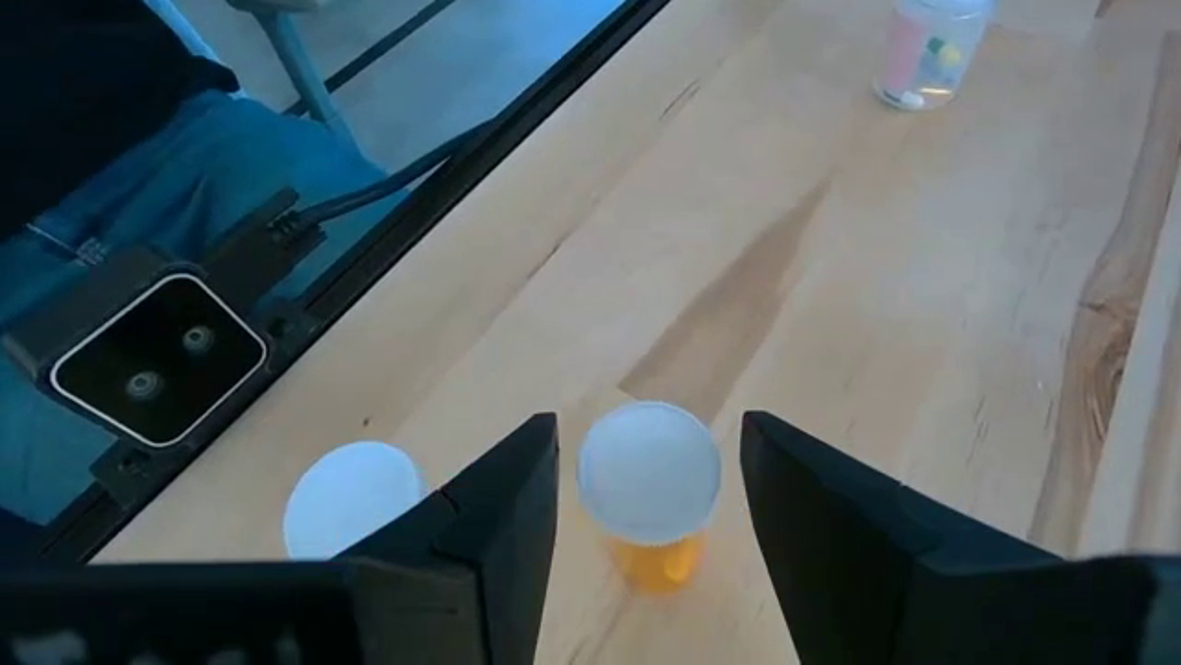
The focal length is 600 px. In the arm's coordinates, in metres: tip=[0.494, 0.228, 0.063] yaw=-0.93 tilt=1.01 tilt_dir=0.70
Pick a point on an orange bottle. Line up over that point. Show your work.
Orange bottle: at (650, 497)
Spot straight below the gripper: (661, 436)
Error right in the image ≈ -0.002 m
Error up in the image ≈ -0.015 m
Image right, in the arm's axes = (cos(yaw), sin(yaw)) = (cos(-0.93), sin(-0.93)) = (0.598, -0.802)
Image up, in the arm's axes = (-sin(yaw), cos(yaw)) = (0.802, 0.598)
Move = error right · image right + error up · image up = -0.002 · (0.598, -0.802) + (-0.015) · (0.802, 0.598) = (-0.013, -0.007) m
Target = tip + move = (0.494, 0.228) + (-0.013, -0.007) = (0.481, 0.221) m
Length of the move = √((-0.013)² + (-0.007)²) = 0.015 m
Lined up to begin with (within 0.02 m)? 0.015 < 0.02, so yes
